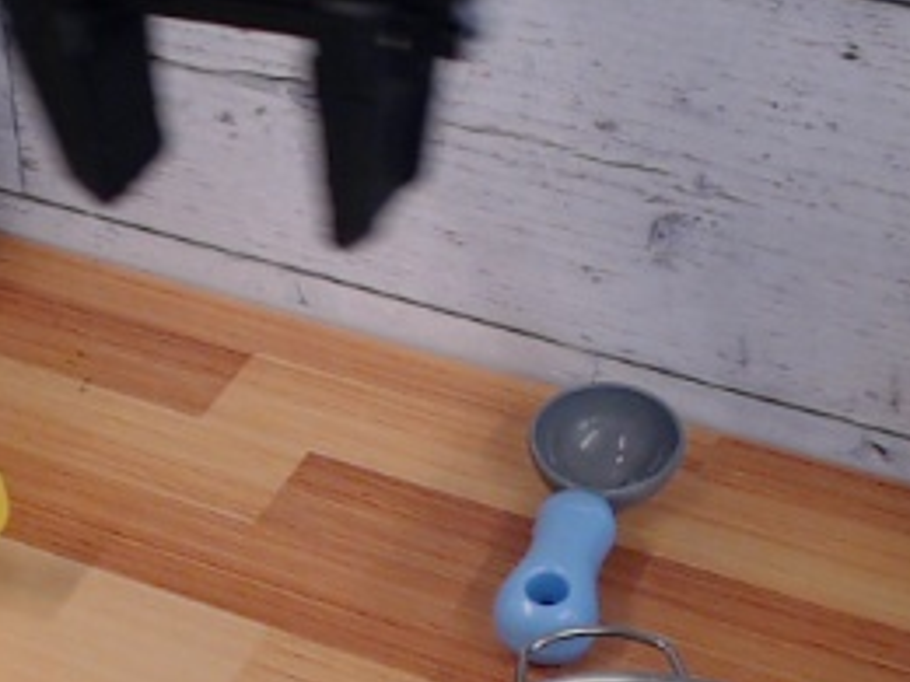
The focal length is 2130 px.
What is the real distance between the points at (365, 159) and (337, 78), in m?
0.02
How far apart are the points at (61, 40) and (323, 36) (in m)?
0.06
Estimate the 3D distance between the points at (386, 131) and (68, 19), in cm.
6.6
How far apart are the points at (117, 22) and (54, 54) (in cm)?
2.0
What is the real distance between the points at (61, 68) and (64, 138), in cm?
1.7
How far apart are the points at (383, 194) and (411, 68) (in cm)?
2.4
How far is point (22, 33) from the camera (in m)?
0.40
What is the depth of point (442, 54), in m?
0.37
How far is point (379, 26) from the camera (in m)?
0.36
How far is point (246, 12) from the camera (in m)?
0.38
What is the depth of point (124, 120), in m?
0.42
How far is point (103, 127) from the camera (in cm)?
41.3
